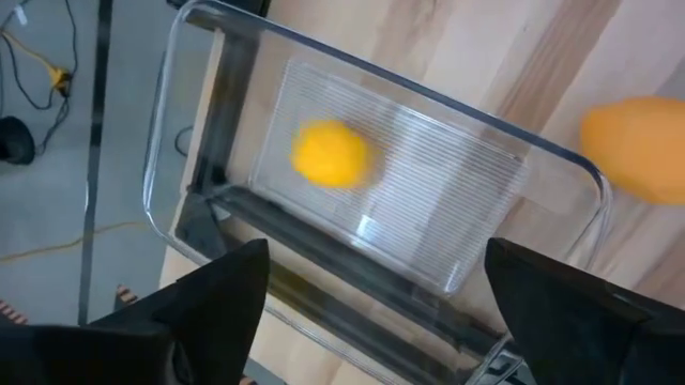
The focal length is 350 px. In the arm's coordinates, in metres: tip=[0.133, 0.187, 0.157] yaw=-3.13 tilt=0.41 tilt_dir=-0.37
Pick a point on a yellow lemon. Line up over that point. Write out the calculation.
Yellow lemon: at (332, 155)
Where the gripper would land: (442, 181)
Gap right in the picture ≈ -0.070 m
Gap up in the picture ≈ 0.021 m
Picture right, in the arm's axes = (cos(yaw), sin(yaw)) = (cos(-3.13), sin(-3.13)) = (-1.000, -0.012)
Picture up, in the arm's axes = (-sin(yaw), cos(yaw)) = (0.012, -1.000)
Move = gap right · picture right + gap up · picture up = -0.070 · (-1.000, -0.012) + 0.021 · (0.012, -1.000) = (0.070, -0.020) m
Target = tip + move = (0.133, 0.187) + (0.070, -0.020) = (0.203, 0.167) m
Distance to move = √(0.070² + (-0.020)²) = 0.073 m
Lined up before the move (within 0.02 m)? 0.073 ≥ 0.02, so no
